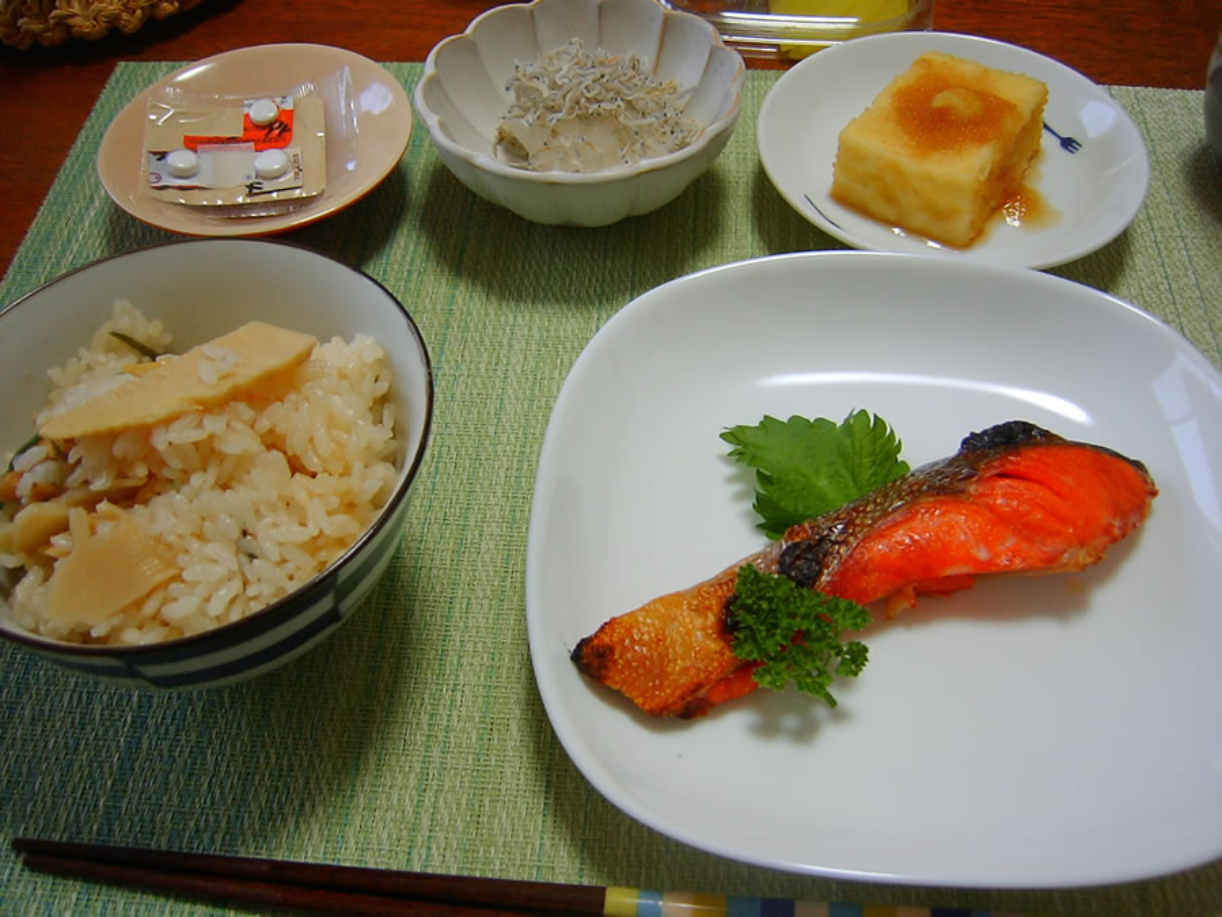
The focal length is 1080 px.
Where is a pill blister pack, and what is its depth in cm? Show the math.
Location: (246, 146)
Opposite edges: (143, 162), (355, 129)
Size in pixels = sqrt((355 - 143)^2 + (162 - 129)^2) = 215 px
Real size ≈ 8.0 cm
Depth = focal length * real size / size in pixels = 1080 * 8.0 / 215 = 40.2 cm
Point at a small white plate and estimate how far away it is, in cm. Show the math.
Location: (1054, 174)
Opposite edges: (761, 114), (1149, 182)
Size in pixels = sqrt((1149 - 761)^2 + (182 - 114)^2) = 394 px
Real size ≈ 14.8 cm
Depth = focal length * real size / size in pixels = 1080 * 14.8 / 394 = 40.6 cm
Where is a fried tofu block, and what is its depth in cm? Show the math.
Location: (940, 147)
Opposite edges: (842, 201), (1046, 87)
Size in pixels = sqrt((1046 - 842)^2 + (201 - 87)^2) = 234 px
Real size ≈ 8.2 cm
Depth = focal length * real size / size in pixels = 1080 * 8.2 / 234 = 37.8 cm
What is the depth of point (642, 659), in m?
0.271
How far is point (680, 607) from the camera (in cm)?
28.2
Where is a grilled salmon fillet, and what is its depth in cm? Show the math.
Location: (890, 554)
Opposite edges: (588, 673), (1134, 461)
Size in pixels = sqrt((1134 - 588)^2 + (673 - 461)^2) = 586 px
Real size ≈ 15.4 cm
Depth = focal length * real size / size in pixels = 1080 * 15.4 / 586 = 28.4 cm
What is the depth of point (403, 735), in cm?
28.8
